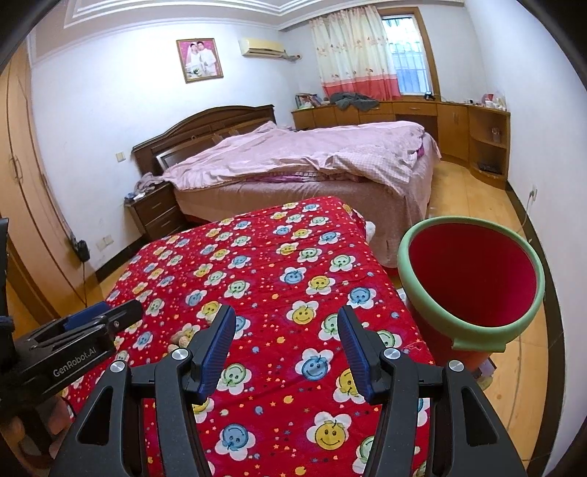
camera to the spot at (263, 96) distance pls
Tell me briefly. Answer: Approximately 2.78 meters.
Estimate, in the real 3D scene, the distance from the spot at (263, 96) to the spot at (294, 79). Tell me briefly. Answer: 0.95 meters or so.
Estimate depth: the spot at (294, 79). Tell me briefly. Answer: 3.16 meters or so.
